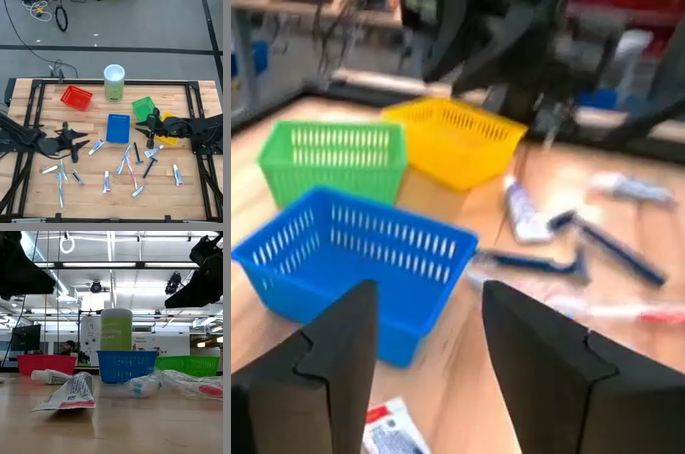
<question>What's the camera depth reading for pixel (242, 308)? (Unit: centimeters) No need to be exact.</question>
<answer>Depth: 30 cm.</answer>
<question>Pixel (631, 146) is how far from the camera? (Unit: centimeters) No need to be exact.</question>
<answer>Roughly 62 cm.</answer>
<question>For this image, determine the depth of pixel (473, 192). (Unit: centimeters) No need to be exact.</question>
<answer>Depth: 49 cm.</answer>
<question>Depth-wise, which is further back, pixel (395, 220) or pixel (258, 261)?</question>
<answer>pixel (395, 220)</answer>
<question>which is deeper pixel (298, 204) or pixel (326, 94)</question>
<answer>Pixel (326, 94) is further.</answer>
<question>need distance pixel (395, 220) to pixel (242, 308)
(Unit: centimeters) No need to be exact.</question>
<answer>Straight line: 14 cm.</answer>
